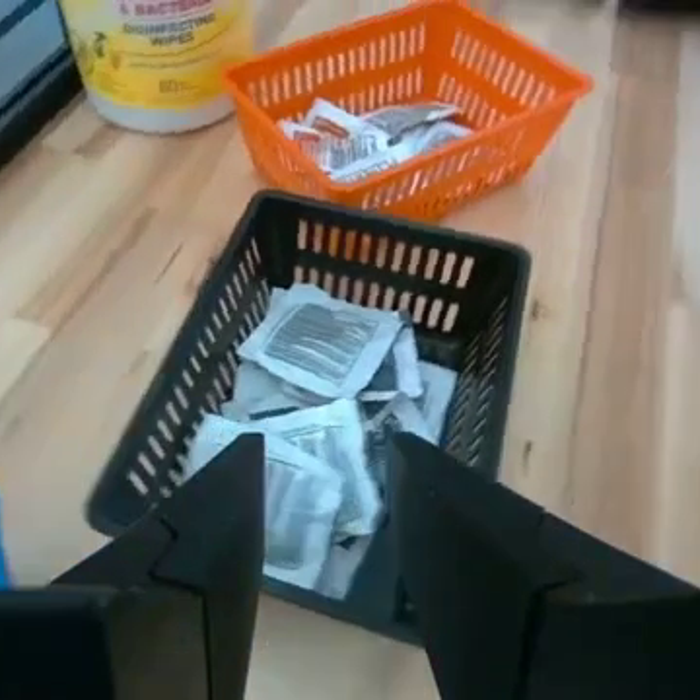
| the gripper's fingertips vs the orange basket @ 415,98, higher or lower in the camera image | lower |
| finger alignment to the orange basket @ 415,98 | 8 centimetres right / 7 centimetres up |
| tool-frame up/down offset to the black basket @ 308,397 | 5 centimetres down |
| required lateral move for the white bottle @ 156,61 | left |
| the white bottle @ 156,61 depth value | 34 centimetres |
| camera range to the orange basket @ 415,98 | 39 centimetres |
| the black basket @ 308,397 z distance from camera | 25 centimetres |
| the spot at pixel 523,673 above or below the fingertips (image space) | below |
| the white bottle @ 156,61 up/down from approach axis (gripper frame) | 9 centimetres up |
